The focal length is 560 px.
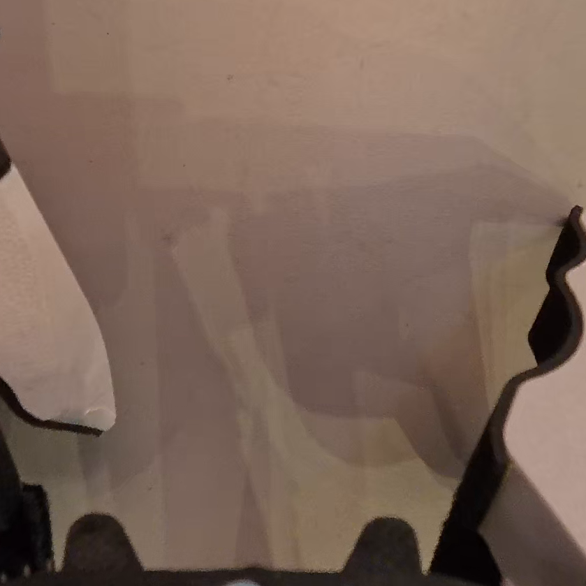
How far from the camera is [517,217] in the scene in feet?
0.476

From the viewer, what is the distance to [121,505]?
0.132 meters

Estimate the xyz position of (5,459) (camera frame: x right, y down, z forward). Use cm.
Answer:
(-3.8, 2.1, 7.2)

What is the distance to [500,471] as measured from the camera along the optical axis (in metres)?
0.073

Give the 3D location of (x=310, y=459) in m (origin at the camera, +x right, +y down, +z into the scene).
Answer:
(0.003, 0.037, 0.137)

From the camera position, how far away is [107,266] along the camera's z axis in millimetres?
134

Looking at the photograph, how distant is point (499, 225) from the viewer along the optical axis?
144mm

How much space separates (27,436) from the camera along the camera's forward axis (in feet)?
0.427

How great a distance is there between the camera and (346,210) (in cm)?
14.1

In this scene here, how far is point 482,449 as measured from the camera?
0.257 ft

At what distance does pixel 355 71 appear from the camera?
0.468 ft
